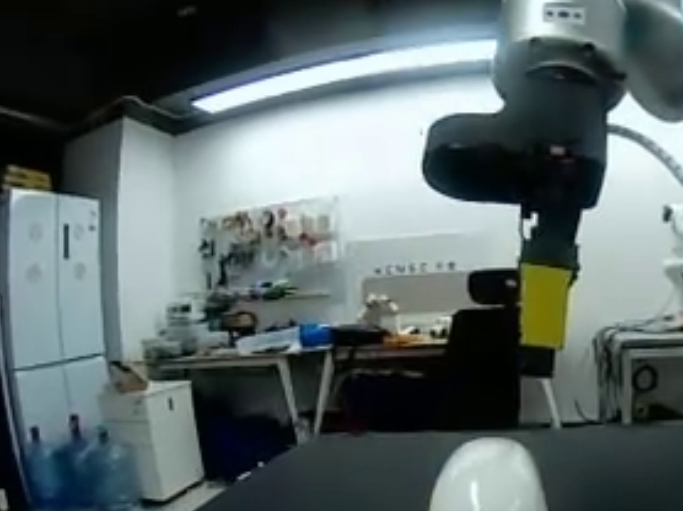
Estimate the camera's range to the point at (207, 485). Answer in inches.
I'd estimate 110.7 in.
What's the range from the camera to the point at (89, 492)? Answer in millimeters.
Looks like 2434 mm.
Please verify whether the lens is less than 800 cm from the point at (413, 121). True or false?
true
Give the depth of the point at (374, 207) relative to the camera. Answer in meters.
Approximately 3.447 m.
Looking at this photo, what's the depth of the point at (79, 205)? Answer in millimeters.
It's about 3351 mm away.
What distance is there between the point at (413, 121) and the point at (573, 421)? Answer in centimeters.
220.9 cm
